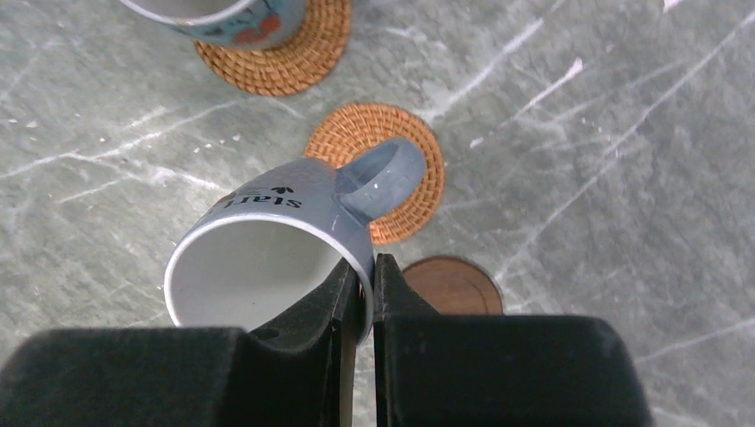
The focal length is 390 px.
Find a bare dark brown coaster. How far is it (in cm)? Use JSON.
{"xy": [449, 280], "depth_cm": 27.8}
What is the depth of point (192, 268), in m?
0.13
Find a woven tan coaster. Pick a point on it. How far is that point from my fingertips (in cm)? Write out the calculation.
Where the fingertips would meet: at (369, 260), depth: about 14.9 cm
Woven tan coaster: at (276, 71), depth: about 25.6 cm
Forward = object depth - fingertip depth = 25.6 - 14.9 = 10.7 cm
Right of the fingertips: about -6.6 cm
Down from the fingertips: about -11.2 cm
Straight-line distance = sqrt(forward^2 + right^2 + down^2) = sqrt(10.7^2 + (-6.6)^2 + (-11.2)^2) = 16.8 cm
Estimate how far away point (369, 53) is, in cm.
25.9
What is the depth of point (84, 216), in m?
0.28
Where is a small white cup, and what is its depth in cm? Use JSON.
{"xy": [242, 24], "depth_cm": 16.3}
